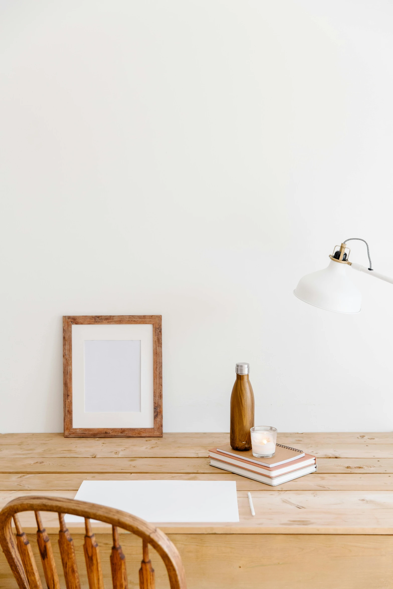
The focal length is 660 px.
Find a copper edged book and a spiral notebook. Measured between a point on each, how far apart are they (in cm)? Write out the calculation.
Copper edged book: pixel (260, 467), depth ≈ 179.7 cm
Spiral notebook: pixel (268, 462), depth ≈ 179.0 cm
Difference across the image ≈ 2.5 cm
Depth difference = 179.7 − 179.0 = 0.7 cm
Total distance = √(difference across the image² + depth difference²) = √(2.5² + 0.7²) = 2.6 cm
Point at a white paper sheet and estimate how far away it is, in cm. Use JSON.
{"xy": [164, 499], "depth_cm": 169.8}
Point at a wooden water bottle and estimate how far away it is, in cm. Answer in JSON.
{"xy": [241, 409], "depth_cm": 193.6}
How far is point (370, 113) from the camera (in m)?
2.155
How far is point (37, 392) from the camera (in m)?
2.206
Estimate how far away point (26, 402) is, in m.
2.207
